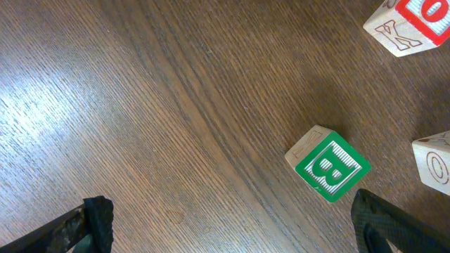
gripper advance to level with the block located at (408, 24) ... 2.2 inches
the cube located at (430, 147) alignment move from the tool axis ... right: 4.8 inches / up: 0.1 inches
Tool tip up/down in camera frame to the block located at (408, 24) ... up
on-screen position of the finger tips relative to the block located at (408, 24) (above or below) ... below
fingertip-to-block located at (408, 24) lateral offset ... right: 3.7 inches
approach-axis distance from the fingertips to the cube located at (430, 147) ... 1.7 inches
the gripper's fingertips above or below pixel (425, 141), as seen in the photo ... below
